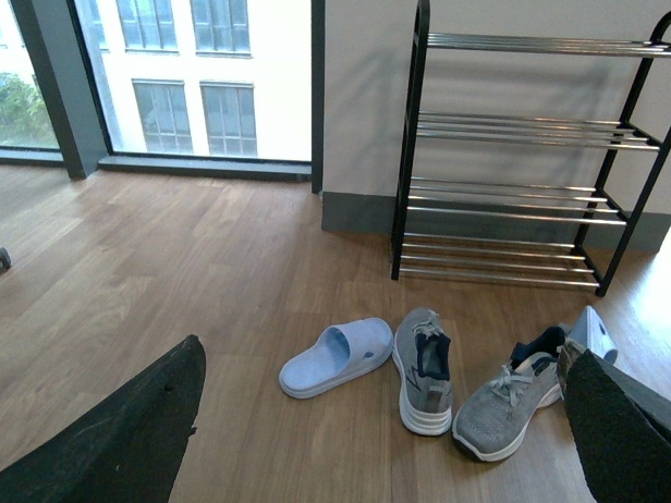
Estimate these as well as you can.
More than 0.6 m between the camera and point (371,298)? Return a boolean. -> true
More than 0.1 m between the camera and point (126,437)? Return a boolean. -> false
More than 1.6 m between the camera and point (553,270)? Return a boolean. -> false
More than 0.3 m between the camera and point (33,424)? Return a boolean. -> true
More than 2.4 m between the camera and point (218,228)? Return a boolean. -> false
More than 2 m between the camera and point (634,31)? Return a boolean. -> false
